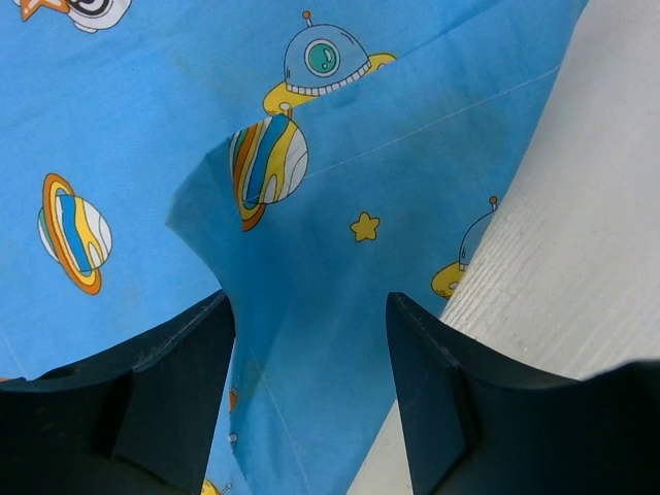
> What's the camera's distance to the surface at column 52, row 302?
Around 204 mm.
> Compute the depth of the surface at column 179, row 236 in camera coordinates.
Around 187 mm.
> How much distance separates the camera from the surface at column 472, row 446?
Around 65 mm.
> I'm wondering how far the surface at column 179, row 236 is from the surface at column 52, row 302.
Around 82 mm.
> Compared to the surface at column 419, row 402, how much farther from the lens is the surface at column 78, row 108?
Around 79 mm.
